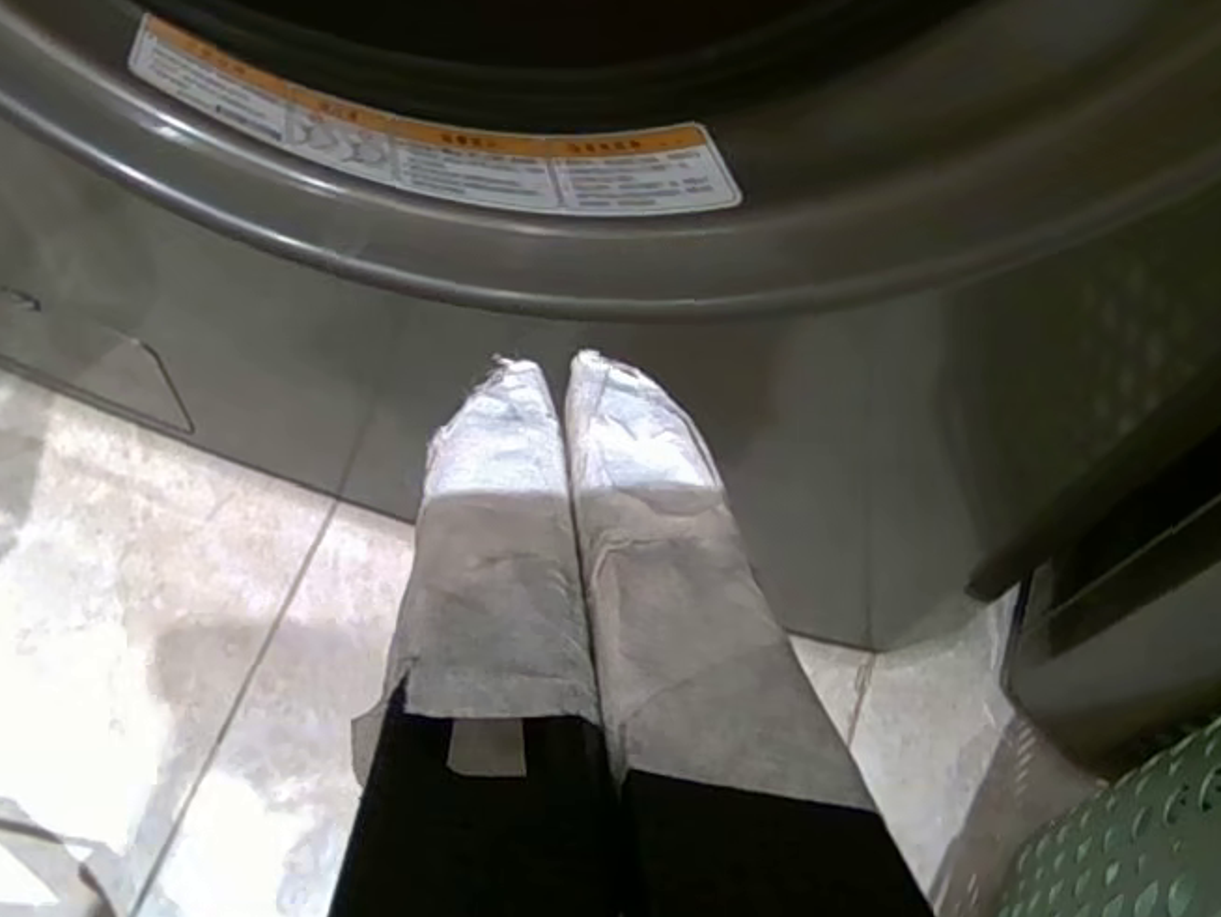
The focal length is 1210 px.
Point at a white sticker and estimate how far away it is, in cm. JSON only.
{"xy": [650, 172], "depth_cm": 44.2}
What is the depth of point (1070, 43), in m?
0.333
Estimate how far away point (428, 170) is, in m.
0.479
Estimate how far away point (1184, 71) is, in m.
0.320
